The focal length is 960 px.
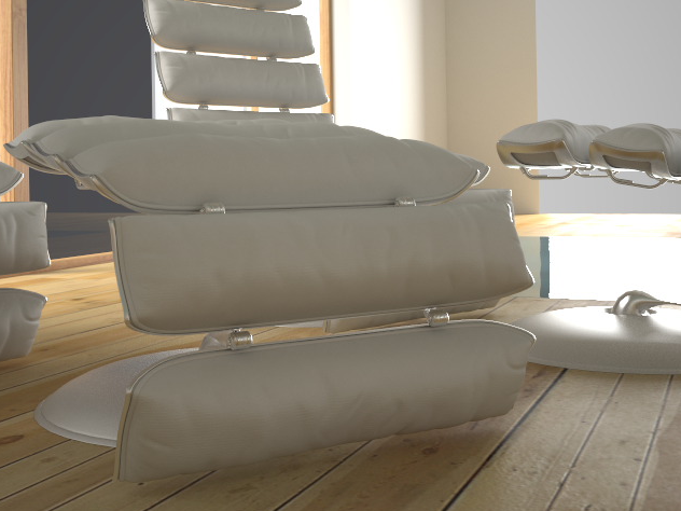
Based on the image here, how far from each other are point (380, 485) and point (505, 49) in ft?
22.7

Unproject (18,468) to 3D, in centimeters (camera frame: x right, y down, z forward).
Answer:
(-38, 25, 115)

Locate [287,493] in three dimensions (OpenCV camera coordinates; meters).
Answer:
(-0.06, 0.25, 1.05)

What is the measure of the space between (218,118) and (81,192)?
4.80 ft

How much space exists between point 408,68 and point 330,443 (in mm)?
6019

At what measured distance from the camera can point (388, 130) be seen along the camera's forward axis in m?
6.54

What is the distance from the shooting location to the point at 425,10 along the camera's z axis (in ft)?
23.8

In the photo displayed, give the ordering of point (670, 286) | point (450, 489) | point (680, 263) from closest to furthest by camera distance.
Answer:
point (450, 489) < point (670, 286) < point (680, 263)

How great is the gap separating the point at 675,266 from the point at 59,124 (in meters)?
2.56

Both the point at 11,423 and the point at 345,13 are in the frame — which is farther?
the point at 345,13

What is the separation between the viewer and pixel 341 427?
1.13 meters

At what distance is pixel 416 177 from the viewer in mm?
1309

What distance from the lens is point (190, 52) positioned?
8.30 feet

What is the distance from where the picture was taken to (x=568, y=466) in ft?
3.75

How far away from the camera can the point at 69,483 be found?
1090 mm

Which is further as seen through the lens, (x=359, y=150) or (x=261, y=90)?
(x=261, y=90)

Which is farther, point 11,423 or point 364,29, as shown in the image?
point 364,29

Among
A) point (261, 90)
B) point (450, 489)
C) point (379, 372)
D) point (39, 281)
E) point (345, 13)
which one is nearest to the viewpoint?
point (450, 489)

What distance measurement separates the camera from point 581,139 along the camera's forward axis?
1756 millimetres

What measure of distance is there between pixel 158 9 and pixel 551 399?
1512 millimetres

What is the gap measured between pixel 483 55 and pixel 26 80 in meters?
4.98

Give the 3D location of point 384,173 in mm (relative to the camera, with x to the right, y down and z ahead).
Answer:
(58, -111, 1280)

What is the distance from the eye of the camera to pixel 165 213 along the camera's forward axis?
112 cm
